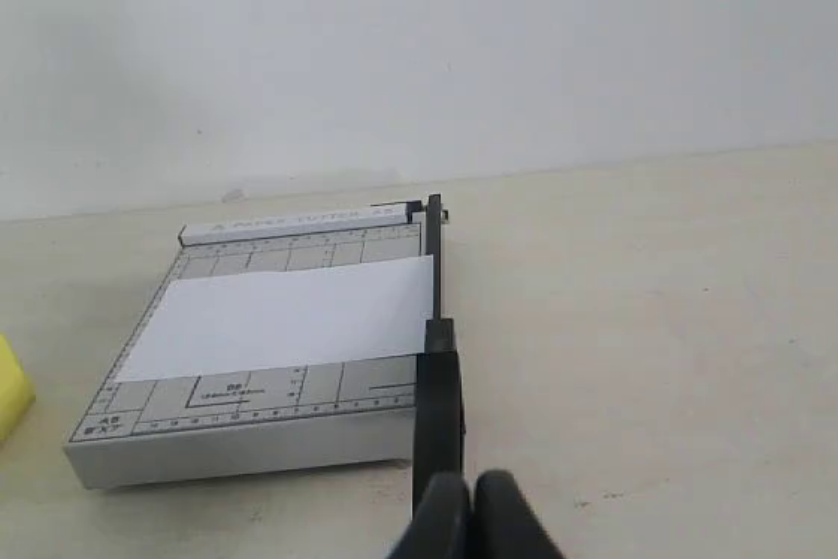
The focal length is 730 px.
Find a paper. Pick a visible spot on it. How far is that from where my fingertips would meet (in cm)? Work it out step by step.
Where the fingertips would meet: pixel (472, 523), depth ≈ 12.0 cm
Paper: pixel (257, 320), depth ≈ 44.0 cm
Forward = object depth − fingertip depth = 44.0 − 12.0 = 32.0 cm
Right of the fingertips ≈ -13.0 cm
Down from the fingertips ≈ -3.6 cm
Straight-line distance = √(forward² + right² + down²) = √(32.0² + (-13.0)² + (-3.6)²) = 34.7 cm
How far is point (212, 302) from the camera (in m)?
0.464
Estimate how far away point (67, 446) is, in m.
0.363
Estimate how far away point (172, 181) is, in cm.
68.2
